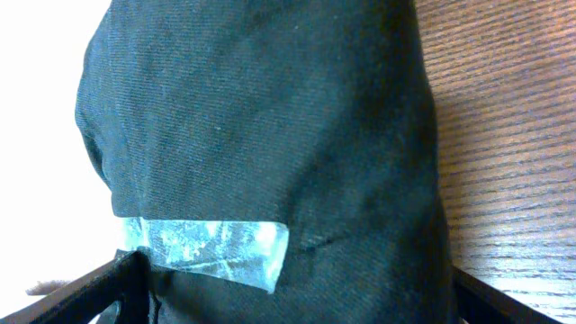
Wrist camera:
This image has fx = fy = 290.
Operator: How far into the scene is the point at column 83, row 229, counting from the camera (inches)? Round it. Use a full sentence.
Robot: The camera sees the point at column 83, row 229 at a depth of 6 in.
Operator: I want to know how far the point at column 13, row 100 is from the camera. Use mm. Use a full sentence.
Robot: From the lens, the point at column 13, row 100 is about 174 mm away.
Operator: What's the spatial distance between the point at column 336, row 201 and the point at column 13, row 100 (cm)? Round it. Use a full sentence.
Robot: A straight line from the point at column 336, row 201 to the point at column 13, row 100 would be 21 cm long.
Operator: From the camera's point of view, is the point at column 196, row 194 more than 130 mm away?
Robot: no
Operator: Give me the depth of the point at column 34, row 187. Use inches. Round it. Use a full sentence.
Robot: The distance between the lens and the point at column 34, row 187 is 7 in.
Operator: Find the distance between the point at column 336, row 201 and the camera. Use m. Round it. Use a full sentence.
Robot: The point at column 336, row 201 lies at roughly 0.07 m from the camera.
